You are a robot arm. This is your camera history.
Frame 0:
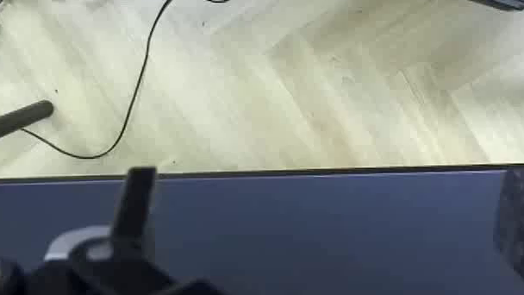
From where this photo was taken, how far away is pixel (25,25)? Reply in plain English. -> 4.6 feet from the camera.
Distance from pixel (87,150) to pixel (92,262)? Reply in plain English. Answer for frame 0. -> Straight line: 4.5 feet.
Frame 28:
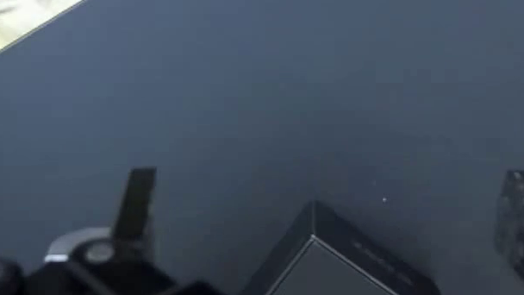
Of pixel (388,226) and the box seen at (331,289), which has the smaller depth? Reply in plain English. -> Should be the box seen at (331,289).
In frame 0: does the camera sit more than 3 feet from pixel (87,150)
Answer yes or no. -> yes
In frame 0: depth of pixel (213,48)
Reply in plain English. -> About 4.5 feet.
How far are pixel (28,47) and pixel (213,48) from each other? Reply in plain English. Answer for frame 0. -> roughly 1.4 feet
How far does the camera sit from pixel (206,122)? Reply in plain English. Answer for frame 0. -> 4.6 feet or so.
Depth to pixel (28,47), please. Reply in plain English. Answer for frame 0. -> The camera is 4.6 feet from pixel (28,47).
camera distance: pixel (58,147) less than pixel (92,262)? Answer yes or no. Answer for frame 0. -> no
